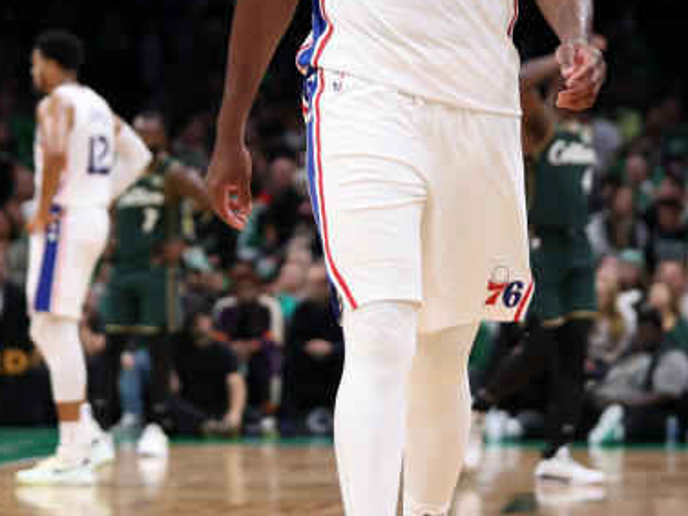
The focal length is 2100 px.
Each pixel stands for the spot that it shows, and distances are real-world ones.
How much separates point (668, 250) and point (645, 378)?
1.41 meters

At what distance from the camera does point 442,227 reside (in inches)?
186

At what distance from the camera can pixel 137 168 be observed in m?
11.3

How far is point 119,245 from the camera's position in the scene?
13158 mm

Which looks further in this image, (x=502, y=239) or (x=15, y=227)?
(x=15, y=227)

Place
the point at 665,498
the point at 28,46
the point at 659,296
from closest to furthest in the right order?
the point at 665,498
the point at 659,296
the point at 28,46

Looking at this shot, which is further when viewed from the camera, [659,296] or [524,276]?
[659,296]

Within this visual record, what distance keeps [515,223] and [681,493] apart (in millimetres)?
5634

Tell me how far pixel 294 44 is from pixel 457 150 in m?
20.7

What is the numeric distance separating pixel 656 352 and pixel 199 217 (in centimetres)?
385

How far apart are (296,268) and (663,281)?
3.00 m

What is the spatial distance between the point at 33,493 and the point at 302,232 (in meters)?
8.57

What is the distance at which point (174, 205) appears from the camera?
13172 mm

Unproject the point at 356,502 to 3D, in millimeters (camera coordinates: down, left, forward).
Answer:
(526, -27, 4558)

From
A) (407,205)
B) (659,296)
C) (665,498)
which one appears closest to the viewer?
(407,205)

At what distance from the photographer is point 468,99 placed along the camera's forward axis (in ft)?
15.5

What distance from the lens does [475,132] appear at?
15.5 ft

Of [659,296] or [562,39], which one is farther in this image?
[659,296]

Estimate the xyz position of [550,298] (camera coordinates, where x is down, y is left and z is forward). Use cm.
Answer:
(20, -106, 1088)

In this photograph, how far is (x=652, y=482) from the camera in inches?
430

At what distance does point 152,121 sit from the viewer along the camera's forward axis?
13103 millimetres

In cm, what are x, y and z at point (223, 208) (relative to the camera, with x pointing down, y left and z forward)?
(-11, 28, 487)

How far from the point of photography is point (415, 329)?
470 centimetres
